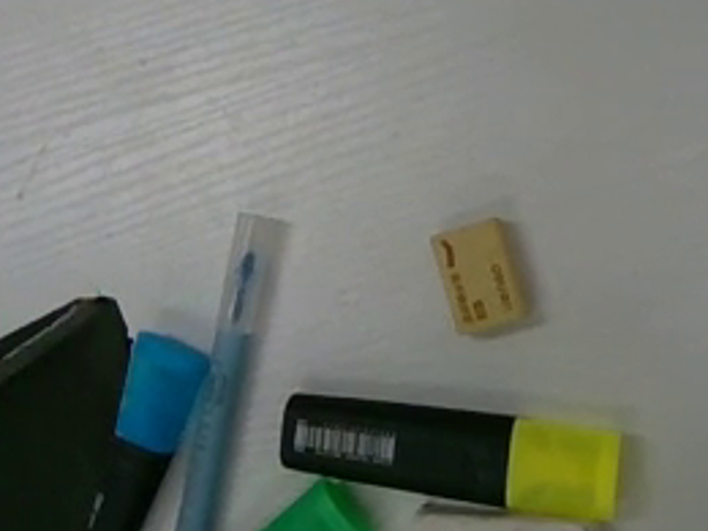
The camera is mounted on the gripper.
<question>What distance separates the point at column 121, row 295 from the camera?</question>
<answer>roughly 14.5 inches</answer>
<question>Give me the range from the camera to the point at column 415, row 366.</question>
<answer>roughly 13.5 inches</answer>
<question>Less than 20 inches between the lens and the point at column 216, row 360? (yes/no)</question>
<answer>yes</answer>
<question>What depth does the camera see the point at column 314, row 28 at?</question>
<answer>roughly 13.9 inches</answer>
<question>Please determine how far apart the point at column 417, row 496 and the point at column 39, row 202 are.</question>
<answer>roughly 6.4 inches</answer>
